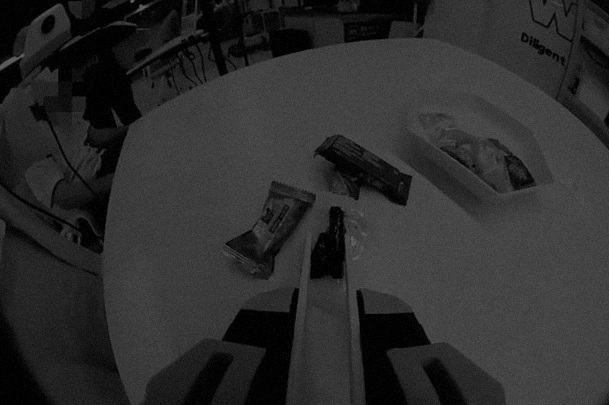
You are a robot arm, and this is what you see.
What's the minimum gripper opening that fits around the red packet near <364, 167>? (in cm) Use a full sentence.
To fit around the red packet near <364, 167>, the fingers should spread 2.8 centimeters.
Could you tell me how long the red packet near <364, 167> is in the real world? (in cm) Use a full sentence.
Measured end to end, the red packet near <364, 167> is approximately 9.1 centimeters.
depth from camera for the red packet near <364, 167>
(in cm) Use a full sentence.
By my estimate, the red packet near <364, 167> is 19.4 centimeters from the camera.
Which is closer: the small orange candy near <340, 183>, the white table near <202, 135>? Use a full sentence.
Of the small orange candy near <340, 183> and the white table near <202, 135>, the lower depth value goes to the small orange candy.
